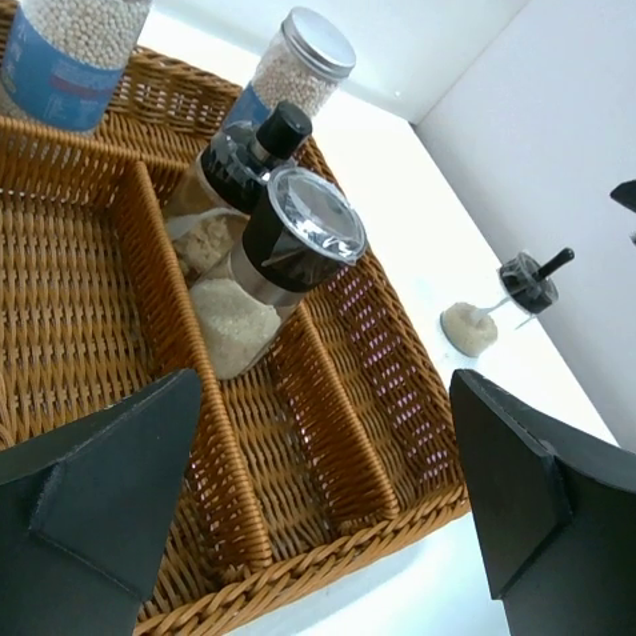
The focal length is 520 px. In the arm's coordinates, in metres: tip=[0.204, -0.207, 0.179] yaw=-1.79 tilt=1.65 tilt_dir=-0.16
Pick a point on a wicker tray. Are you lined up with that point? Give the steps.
Wicker tray: pixel (324, 470)
Spot straight below the gripper: (122, 556)
Gap right in the picture ≈ 0.105 m
Gap up in the picture ≈ 0.073 m
Picture right, in the arm's axes = (cos(yaw), sin(yaw)) = (cos(-1.79), sin(-1.79)) = (-0.217, -0.976)
Picture up, in the arm's axes = (-sin(yaw), cos(yaw)) = (0.976, -0.217)
Move = gap right · picture right + gap up · picture up = 0.105 · (-0.217, -0.976) + 0.073 · (0.976, -0.217) = (0.048, -0.118) m
Target = tip + move = (0.204, -0.207) + (0.048, -0.118) = (0.252, -0.325) m
Length of the move = √(0.048² + (-0.118)²) = 0.127 m
Lined up (within 0.02 m)? 0.127 ≥ 0.02, so no
